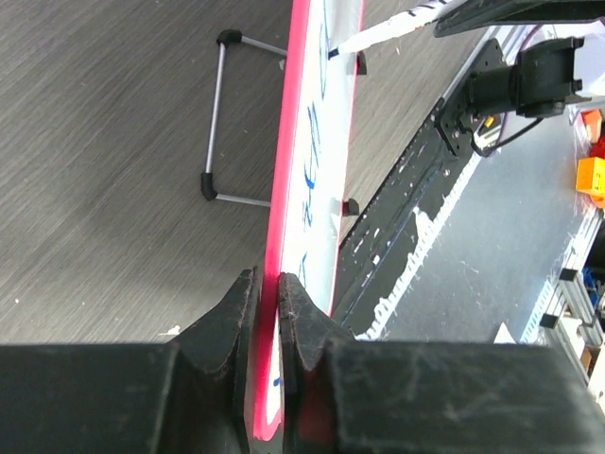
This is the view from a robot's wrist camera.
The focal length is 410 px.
From the end effector fingertips to the white marker near (407, 21) it is 5.8 inches.
